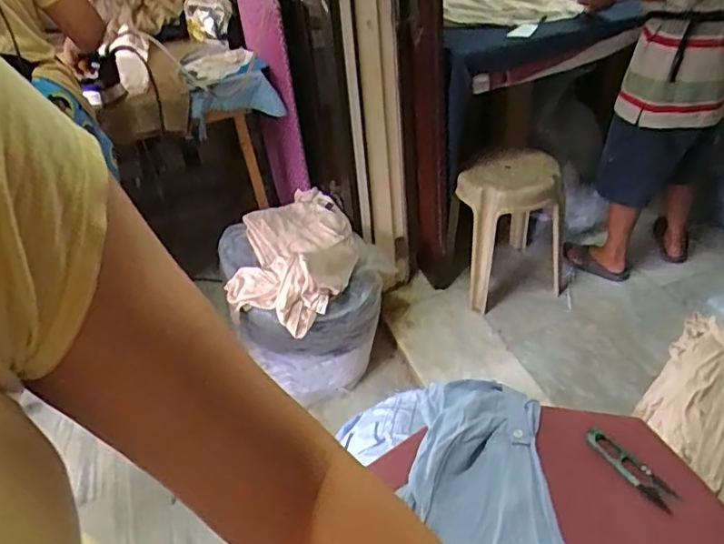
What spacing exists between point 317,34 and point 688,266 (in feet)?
4.463

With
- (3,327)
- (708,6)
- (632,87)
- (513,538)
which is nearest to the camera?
(3,327)

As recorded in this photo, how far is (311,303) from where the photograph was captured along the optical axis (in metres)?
1.522

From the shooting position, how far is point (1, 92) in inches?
8.62

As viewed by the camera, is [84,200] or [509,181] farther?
[509,181]

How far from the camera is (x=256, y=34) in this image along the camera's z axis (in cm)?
171.5

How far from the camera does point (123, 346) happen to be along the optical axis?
0.266 m

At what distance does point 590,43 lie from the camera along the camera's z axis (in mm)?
1663

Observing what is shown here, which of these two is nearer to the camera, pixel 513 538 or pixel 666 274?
pixel 513 538

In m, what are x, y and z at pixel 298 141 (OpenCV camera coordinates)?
(-0.198, -0.407, 1.797)

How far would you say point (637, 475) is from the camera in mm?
554

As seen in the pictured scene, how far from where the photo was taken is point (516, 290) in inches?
78.51

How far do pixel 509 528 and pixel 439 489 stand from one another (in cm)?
7.7

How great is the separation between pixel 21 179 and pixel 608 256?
83.97 inches

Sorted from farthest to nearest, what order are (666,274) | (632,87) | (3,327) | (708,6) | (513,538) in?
(666,274)
(632,87)
(708,6)
(513,538)
(3,327)

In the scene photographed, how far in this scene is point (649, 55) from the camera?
1.558 m

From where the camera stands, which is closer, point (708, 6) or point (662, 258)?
point (708, 6)

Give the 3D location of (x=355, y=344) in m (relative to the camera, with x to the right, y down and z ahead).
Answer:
(-0.018, 0.205, 1.636)

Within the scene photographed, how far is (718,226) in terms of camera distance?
1.872 metres

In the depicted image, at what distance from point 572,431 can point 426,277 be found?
1417mm

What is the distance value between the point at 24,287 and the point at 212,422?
0.116 m

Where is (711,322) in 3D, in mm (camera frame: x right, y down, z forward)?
(597, 86, 984)

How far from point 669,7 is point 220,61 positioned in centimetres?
127.3
